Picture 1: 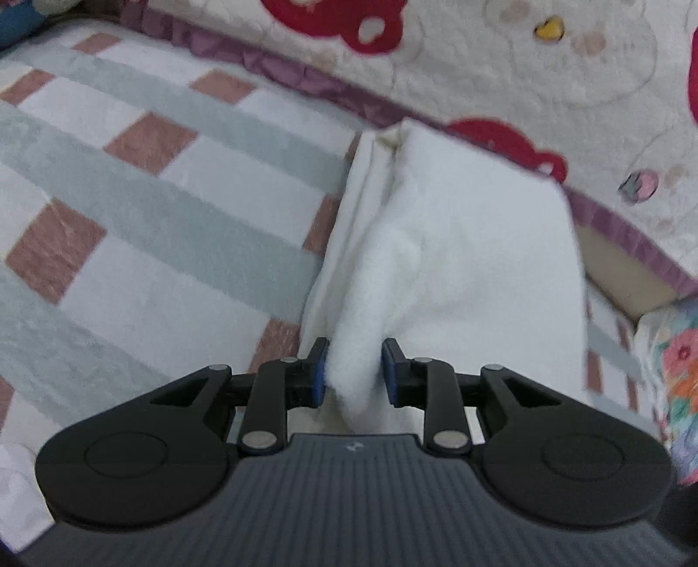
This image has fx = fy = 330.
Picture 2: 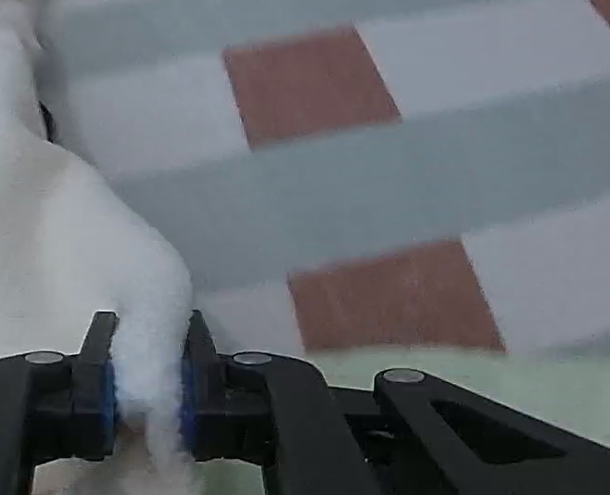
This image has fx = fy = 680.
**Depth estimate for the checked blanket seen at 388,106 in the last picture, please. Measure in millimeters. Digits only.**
309

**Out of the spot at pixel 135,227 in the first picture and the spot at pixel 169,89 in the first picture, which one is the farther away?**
spot at pixel 169,89 in the first picture

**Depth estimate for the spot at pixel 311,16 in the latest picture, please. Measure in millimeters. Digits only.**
347

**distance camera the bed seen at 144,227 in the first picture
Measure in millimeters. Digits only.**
197

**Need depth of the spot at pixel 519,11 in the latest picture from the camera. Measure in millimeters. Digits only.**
347

